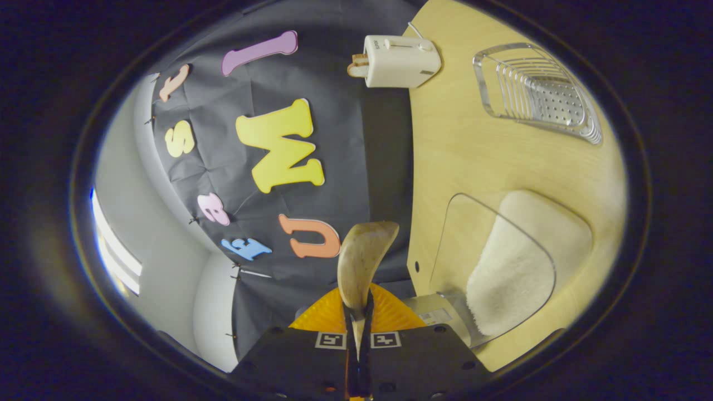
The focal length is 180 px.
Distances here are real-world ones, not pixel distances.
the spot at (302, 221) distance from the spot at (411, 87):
30.2 inches
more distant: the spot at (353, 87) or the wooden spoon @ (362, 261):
The spot at (353, 87)
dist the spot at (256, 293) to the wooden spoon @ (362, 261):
62.4 inches
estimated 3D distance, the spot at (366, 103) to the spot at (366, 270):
22.4 inches
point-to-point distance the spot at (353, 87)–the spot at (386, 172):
14.6 inches
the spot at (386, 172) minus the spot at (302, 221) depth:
-6.8 inches
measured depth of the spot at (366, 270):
4.0 inches
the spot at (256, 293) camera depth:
45.3 inches
